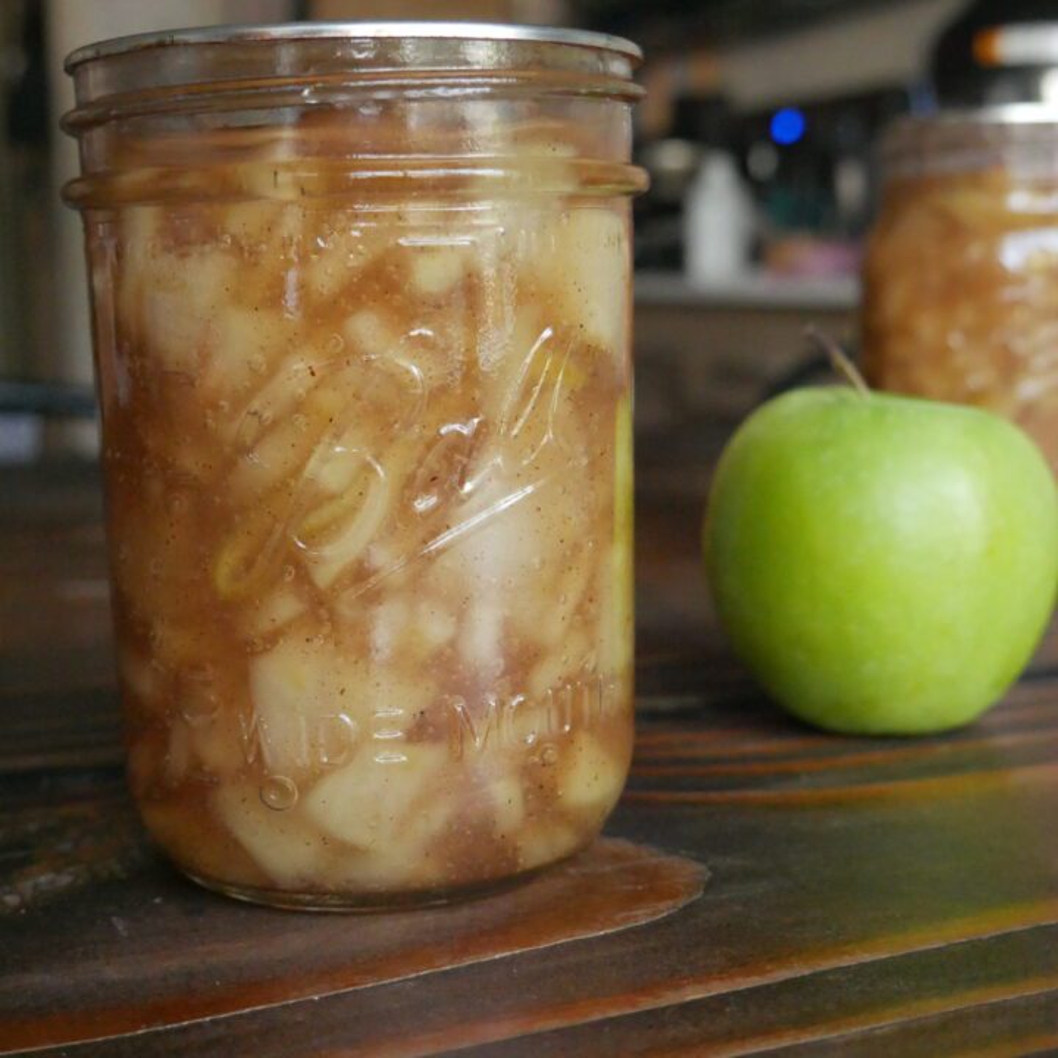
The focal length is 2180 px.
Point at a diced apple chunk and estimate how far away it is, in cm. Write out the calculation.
Location: (382, 798)
Edges: (309, 816), (435, 785)
Span in the image = sqrt((435 - 309)**2 + (816 - 785)**2) = 130 px
Real span ~ 1.9 cm
Depth = focal length * real span / span in the image = 2180 * 1.9 / 130 = 31.9 cm
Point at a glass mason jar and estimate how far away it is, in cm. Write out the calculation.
Location: (368, 443)
Edges: (353, 24), (382, 898)
Span in the image = sqrt((382 - 353)**2 + (898 - 24)**2) = 874 px
Real span ~ 12.8 cm
Depth = focal length * real span / span in the image = 2180 * 12.8 / 874 = 31.9 cm
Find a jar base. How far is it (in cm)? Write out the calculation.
Location: (369, 900)
Edges: (181, 873), (578, 850)
Span in the image = sqrt((578 - 181)**2 + (873 - 850)**2) = 398 px
Real span ~ 5.9 cm
Depth = focal length * real span / span in the image = 2180 * 5.9 / 398 = 32.3 cm
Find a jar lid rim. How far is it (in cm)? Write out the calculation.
Location: (354, 34)
Edges: (68, 56), (632, 43)
Span in the image = sqrt((632 - 68)**2 + (56 - 43)**2) = 564 px
Real span ~ 7.9 cm
Depth = focal length * real span / span in the image = 2180 * 7.9 / 564 = 30.5 cm
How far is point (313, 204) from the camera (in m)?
0.308
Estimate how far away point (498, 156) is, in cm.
31.2
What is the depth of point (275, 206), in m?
0.309
